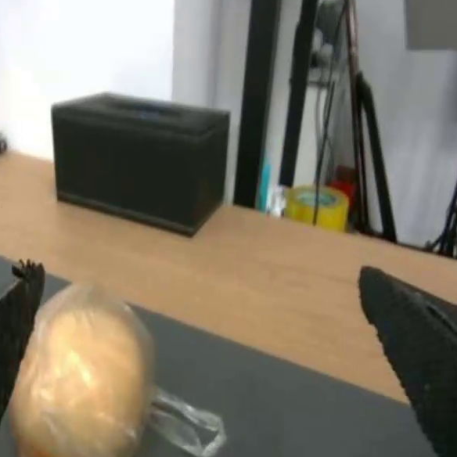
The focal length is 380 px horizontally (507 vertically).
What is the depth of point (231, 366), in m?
0.292
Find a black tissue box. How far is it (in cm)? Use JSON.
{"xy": [144, 160], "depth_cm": 44.4}
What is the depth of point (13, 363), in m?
0.104
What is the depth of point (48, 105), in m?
0.640
